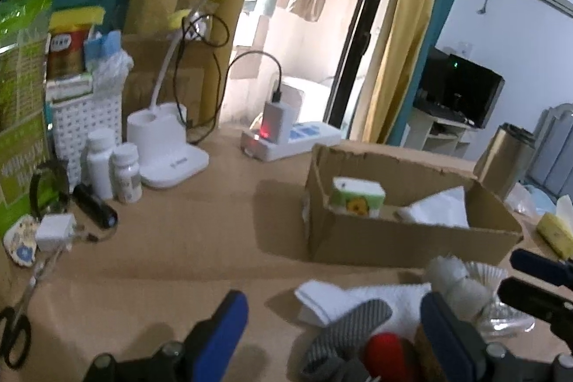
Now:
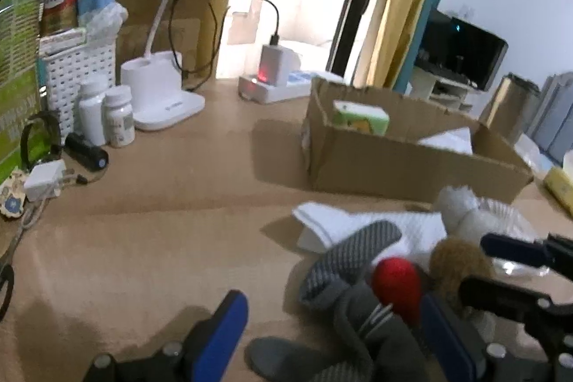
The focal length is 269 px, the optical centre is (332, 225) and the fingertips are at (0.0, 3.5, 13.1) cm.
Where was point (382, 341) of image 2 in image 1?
out of view
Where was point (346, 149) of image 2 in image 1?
[344, 230]
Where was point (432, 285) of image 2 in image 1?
[417, 357]
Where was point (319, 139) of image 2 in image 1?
[319, 219]
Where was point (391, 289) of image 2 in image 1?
[380, 364]
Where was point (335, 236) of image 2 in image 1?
[332, 314]
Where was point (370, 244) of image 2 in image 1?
[363, 324]
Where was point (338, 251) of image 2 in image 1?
[335, 330]
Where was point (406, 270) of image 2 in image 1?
[394, 348]
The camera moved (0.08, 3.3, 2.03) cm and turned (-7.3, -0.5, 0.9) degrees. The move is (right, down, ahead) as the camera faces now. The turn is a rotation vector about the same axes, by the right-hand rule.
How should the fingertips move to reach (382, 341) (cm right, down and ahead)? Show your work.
Same point in image 1: out of view, so can't triangulate
Depth ≈ 12.8 cm
Right of the camera ≈ 2.6 cm
Down from the camera ≈ 6.0 cm
Offset = (right, down, depth) − fingertips = (2.6, 6.0, 12.8) − (0.0, 3.5, 13.1) = (2.6, 2.5, -0.3) cm
Between the fingers? no
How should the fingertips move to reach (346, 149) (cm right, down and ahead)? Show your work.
Same point in image 1: (344, 230)
Lens distortion: small
With the camera's turn undone = (344, 230) rotated by (7.3, 0.5, -0.9) degrees = (346, 195)
Shift in y = 195 − 149 = 46 px
Pixels from centre = 195 − 225 = -30 px
Depth = (focal length × move down − pixels from centre × move ahead) ÷ shift = (269 × 3.3 − (-30) × 2.03) ÷ 46 = (887.7 − (-60.9)) ÷ 46 = 948.6 ÷ 46 = 20.6 cm
Right of the camera ≈ 1.1 cm
Down from the camera ≈ -6.0 cm
Offset = (right, down, depth) − fingertips = (1.1, -6.0, 20.6) − (0.0, 3.5, 13.1) = (1.1, -9.5, 7.5) cm
Between the fingers? no
